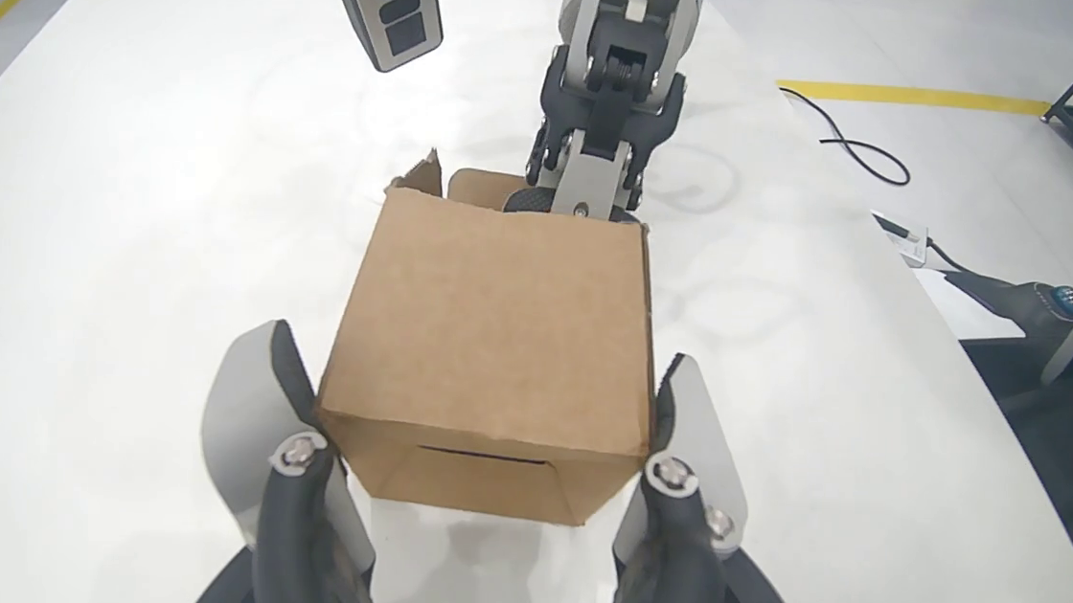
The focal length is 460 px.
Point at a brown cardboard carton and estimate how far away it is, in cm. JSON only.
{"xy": [490, 375], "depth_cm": 11.0}
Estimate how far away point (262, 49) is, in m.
0.331
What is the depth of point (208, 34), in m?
0.339
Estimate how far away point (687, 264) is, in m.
0.247
